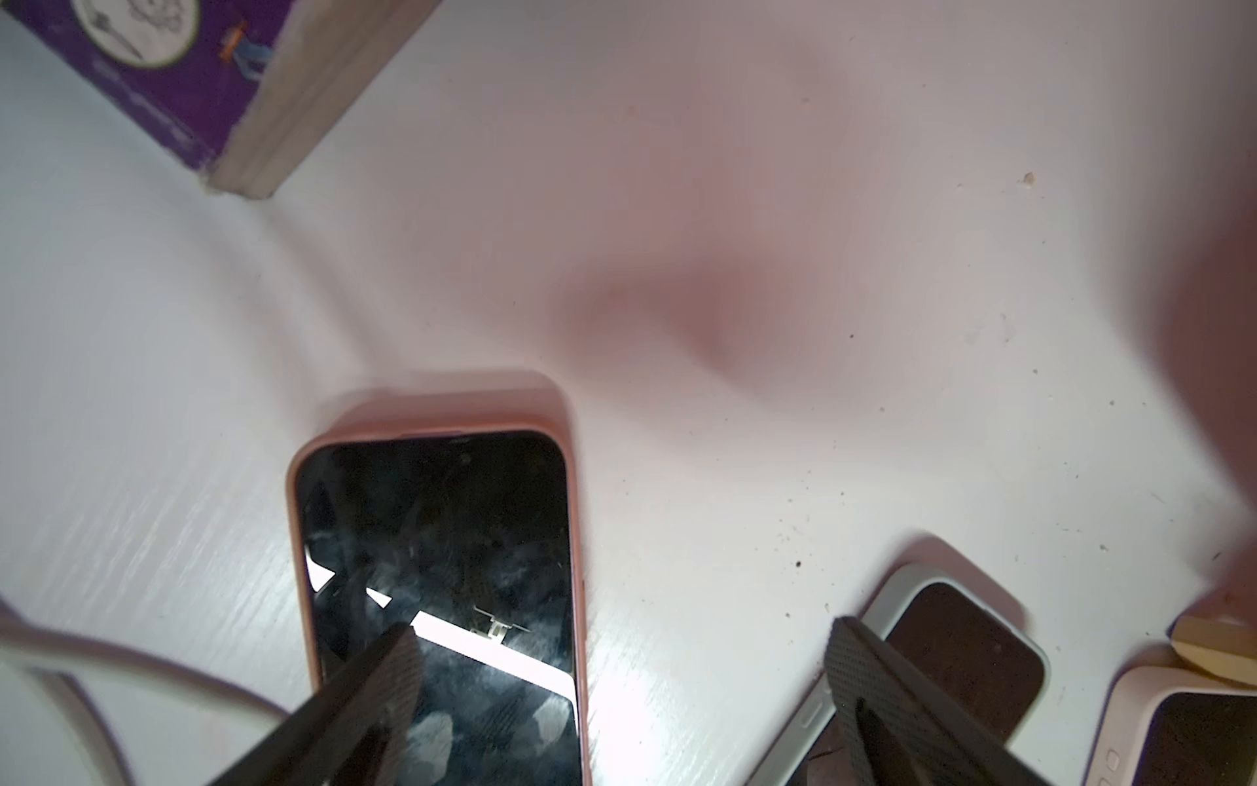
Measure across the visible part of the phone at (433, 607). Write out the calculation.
True size: about 7.5 cm
Opposite edges: (303, 612), (582, 602)
Apparent size = sqrt((582 - 303)^2 + (612 - 602)^2) = 279 px
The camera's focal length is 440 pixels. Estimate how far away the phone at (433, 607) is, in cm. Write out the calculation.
Depth = focal length * true size / apparent size = 440 * 7.5 / 279 = 11.8 cm
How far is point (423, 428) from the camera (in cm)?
12.8
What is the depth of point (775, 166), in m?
0.136
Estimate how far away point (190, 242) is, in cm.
11.3
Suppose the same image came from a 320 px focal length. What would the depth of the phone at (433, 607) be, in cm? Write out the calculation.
Depth = focal length * true size / apparent size = 320 * 7.5 / 279 = 8.6 cm
